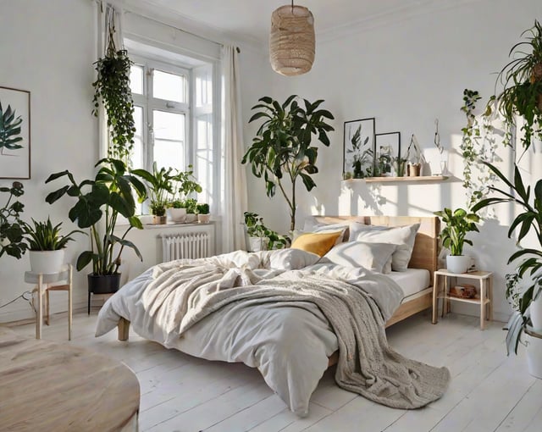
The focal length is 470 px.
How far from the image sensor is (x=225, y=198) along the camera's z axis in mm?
5605

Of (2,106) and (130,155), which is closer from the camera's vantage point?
(2,106)

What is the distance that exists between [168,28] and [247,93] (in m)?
1.26

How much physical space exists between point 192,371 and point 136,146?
9.81 ft

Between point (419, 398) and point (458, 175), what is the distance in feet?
8.50

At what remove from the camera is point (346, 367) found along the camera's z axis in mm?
2781

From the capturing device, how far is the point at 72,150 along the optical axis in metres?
4.41

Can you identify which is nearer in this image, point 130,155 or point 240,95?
point 130,155

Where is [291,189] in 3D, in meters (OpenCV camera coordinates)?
(0.26, -0.33, 5.88)

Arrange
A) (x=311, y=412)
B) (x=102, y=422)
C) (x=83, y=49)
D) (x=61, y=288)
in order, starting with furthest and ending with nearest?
(x=83, y=49), (x=61, y=288), (x=311, y=412), (x=102, y=422)

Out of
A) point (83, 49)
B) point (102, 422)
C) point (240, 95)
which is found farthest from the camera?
point (240, 95)

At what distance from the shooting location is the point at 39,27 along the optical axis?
13.6ft

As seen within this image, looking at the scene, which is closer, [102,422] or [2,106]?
[102,422]

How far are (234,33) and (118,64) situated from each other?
1.71 m

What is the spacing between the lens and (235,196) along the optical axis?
18.6 ft

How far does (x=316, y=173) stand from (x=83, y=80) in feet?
8.73

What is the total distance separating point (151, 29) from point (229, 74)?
105cm

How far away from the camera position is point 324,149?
5.54m

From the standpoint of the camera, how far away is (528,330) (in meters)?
2.89

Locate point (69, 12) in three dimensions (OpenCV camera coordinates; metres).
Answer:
(-1.86, -1.88, 4.35)

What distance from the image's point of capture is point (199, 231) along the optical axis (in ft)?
18.0

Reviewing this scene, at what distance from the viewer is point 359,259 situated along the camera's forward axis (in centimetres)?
402

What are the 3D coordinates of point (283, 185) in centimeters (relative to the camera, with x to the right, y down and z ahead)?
(16, -38, 597)
